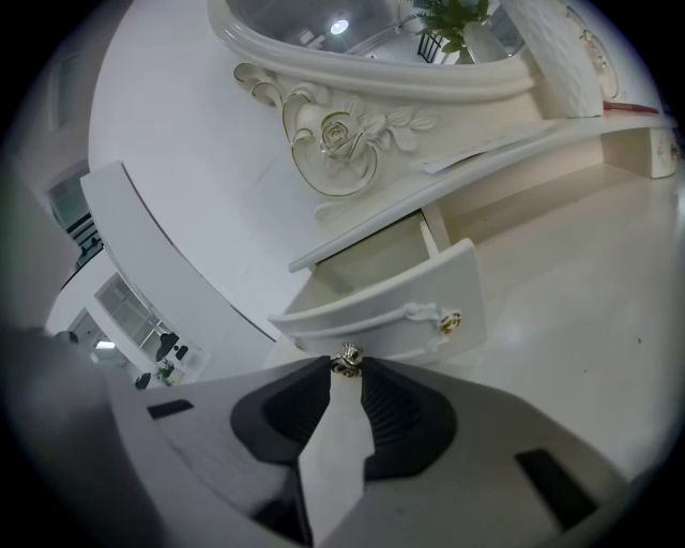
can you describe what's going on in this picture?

a gripper with dark fingertips is reaching toward a cream-colored dressing table, with a metallic knob right at its tips. a small drawer is pulled open, and above it there's a mirror with carved floral decoration. a plant shows up near the top, and a bright room with white walls is off to the left.

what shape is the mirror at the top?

it looks rounded, like an oval, though part of it is cut off.

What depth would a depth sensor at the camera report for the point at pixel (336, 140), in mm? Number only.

173

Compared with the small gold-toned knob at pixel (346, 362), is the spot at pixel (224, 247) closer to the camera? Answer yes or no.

no

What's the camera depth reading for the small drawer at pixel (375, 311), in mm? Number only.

99

